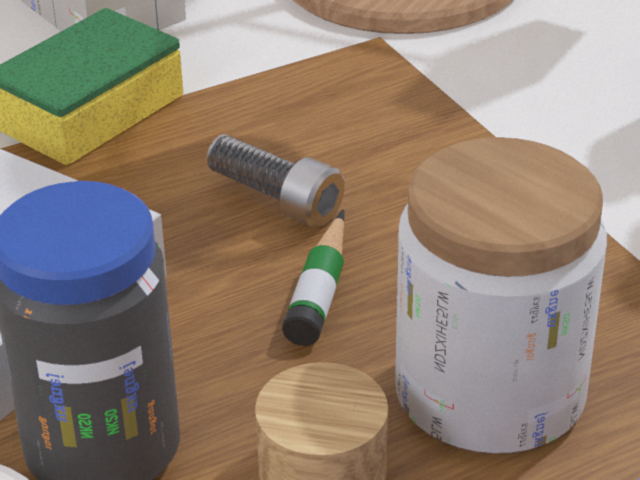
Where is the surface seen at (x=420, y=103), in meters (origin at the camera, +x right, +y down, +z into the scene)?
(0.054, -0.074, 0.825)

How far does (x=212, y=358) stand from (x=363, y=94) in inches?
8.86

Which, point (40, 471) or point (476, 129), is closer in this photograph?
point (40, 471)

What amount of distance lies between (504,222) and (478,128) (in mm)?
250

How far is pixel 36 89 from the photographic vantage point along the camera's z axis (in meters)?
0.773

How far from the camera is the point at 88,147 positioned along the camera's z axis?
0.786m

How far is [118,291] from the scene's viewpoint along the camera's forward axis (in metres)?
0.540

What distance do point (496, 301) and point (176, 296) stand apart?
190 millimetres

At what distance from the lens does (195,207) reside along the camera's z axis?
2.468 feet

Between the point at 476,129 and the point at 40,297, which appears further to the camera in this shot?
the point at 476,129

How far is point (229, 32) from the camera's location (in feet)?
2.918

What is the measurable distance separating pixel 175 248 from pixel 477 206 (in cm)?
20.3

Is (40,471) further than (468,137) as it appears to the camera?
No

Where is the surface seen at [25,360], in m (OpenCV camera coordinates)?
(-0.108, 0.044, 0.556)

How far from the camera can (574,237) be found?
55.6cm

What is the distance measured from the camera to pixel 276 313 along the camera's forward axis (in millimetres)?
688

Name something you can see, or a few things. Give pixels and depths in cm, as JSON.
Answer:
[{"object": "cylinder", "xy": [322, 425], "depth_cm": 58.2}, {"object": "marker", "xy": [316, 287], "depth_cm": 67.5}]

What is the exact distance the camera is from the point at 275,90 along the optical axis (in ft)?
2.746
